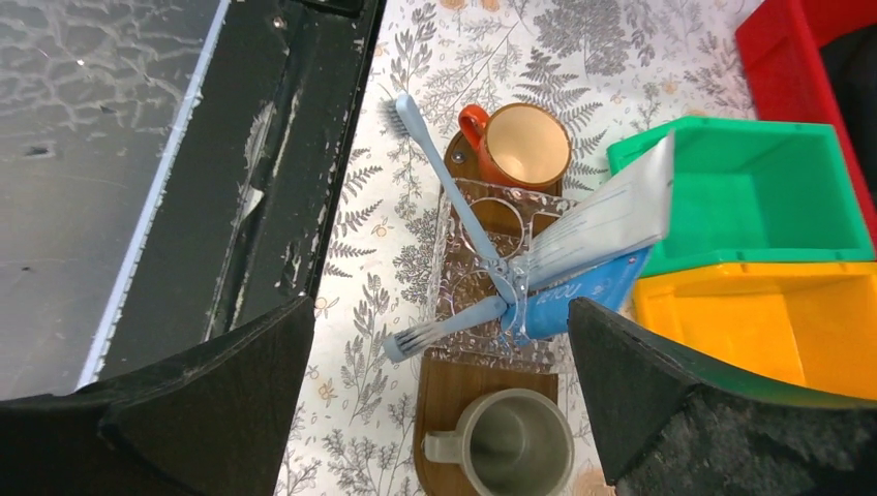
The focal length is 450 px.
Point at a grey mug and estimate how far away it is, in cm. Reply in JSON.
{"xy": [514, 446], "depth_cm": 29.7}
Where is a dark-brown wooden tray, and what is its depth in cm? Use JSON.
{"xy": [455, 398], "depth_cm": 30.7}
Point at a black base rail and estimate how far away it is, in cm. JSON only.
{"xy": [259, 155], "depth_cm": 35.7}
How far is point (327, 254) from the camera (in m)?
0.347
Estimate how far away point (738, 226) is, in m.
0.424
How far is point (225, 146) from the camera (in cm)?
35.2
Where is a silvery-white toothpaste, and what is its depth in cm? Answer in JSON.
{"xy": [610, 215], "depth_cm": 21.2}
